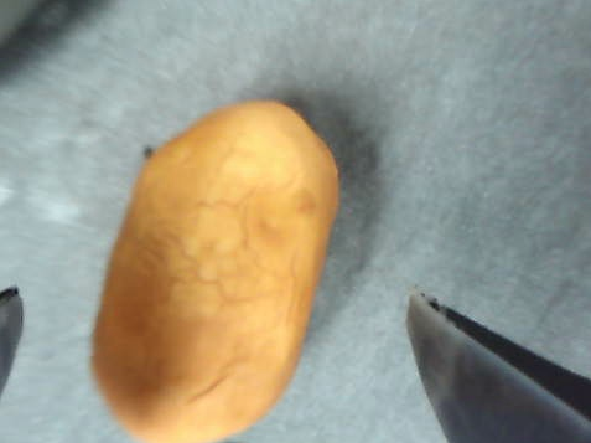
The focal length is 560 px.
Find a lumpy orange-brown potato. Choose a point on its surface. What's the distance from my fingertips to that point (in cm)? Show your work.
Where the fingertips would meet: at (226, 303), depth: about 13.4 cm
Lumpy orange-brown potato: at (221, 247), depth: about 12.6 cm
Ahead = object depth - fingertip depth = 12.6 - 13.4 = -0.8 cm
Right of the fingertips: about -0.1 cm
Down from the fingertips: about -1.4 cm
Straight-line distance = sqrt(ahead^2 + right^2 + down^2) = sqrt((-0.8)^2 + (-0.1)^2 + (-1.4)^2) = 1.6 cm
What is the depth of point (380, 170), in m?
0.17
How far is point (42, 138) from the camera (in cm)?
19.1
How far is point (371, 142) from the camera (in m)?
0.17
